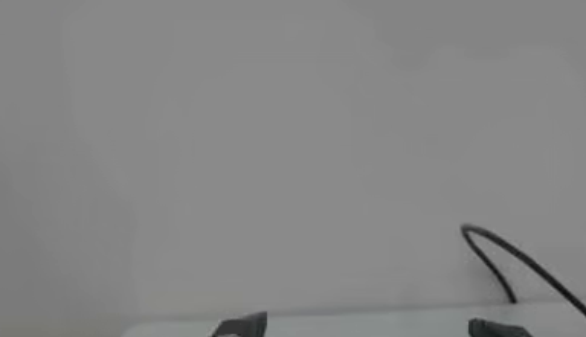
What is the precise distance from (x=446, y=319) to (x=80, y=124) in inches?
17.66

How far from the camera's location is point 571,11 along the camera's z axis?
49.5 centimetres

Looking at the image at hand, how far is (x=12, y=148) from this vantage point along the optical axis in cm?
55.9

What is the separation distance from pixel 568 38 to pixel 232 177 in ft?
1.251

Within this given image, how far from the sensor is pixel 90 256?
22.79 inches

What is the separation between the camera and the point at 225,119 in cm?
54.3

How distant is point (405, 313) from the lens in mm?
562

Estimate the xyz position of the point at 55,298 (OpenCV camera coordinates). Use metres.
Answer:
(-0.269, 0.149, 0.589)

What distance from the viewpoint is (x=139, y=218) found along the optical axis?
22.40 inches

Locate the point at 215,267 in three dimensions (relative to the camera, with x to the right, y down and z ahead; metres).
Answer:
(-0.087, 0.113, 0.576)

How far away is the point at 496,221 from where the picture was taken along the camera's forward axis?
1.800 ft

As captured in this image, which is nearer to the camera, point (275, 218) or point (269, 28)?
point (269, 28)

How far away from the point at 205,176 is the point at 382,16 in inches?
9.82

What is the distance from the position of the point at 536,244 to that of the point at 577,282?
0.077 m

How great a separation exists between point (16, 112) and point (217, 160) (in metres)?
0.210

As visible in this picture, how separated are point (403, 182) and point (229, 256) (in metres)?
0.213

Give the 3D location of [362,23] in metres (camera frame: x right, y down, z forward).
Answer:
(0.071, -0.145, 0.513)

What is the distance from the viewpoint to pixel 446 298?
0.570m

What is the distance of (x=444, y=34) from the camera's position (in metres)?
0.507

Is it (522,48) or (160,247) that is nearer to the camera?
(522,48)

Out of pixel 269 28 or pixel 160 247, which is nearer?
pixel 269 28
